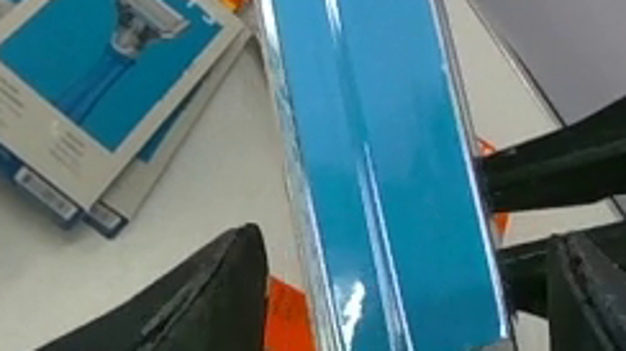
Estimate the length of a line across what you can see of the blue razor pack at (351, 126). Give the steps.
Real size ≈ 2.4 cm
Endpoints: (286, 138), (462, 106)
Apparent size = √((462 - 286)² + (138 - 106)²) = 179 px
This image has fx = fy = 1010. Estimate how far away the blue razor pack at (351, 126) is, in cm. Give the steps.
Depth = focal length × real size / apparent size = 1010 × 2.4 / 179 = 13.5 cm
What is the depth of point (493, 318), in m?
0.138
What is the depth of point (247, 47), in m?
0.781
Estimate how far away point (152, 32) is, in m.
0.654
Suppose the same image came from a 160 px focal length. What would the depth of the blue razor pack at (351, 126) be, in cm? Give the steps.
Depth = focal length × real size / apparent size = 160 × 2.4 / 179 = 2.1 cm
